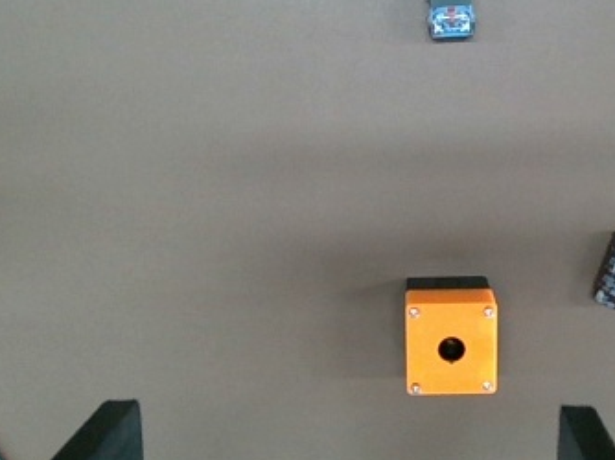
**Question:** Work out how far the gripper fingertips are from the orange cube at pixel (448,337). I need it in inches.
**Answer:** 16.2 inches.

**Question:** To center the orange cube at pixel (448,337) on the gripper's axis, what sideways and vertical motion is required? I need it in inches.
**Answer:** Right: 1.9 inches and down: 4.9 inches.

